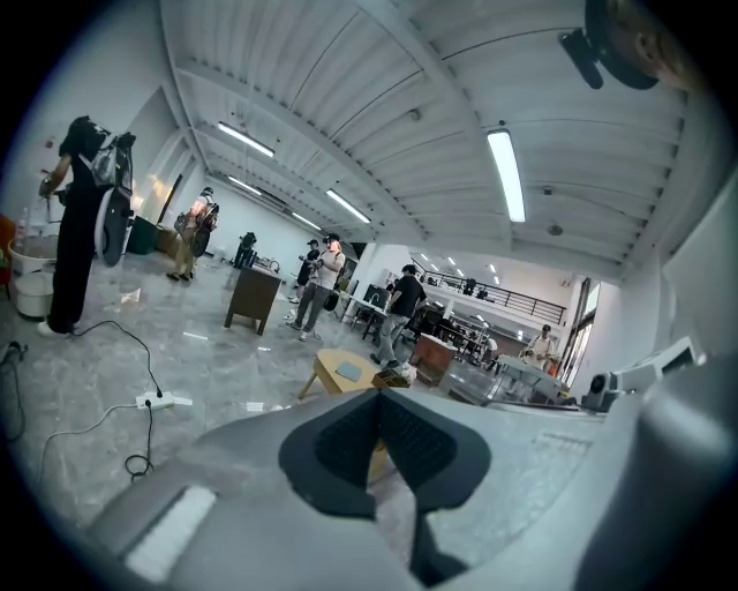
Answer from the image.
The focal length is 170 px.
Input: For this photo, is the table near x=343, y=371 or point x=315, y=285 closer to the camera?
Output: The table near x=343, y=371 is nearer.
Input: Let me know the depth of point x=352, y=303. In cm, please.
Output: The camera is 489.8 cm from point x=352, y=303.
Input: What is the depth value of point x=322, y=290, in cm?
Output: Estimated at 247.4 cm.
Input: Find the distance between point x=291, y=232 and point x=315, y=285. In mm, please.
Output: About 3582 mm.
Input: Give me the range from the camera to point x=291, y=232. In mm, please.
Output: It's 4980 mm away.
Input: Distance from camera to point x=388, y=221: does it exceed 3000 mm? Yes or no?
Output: yes
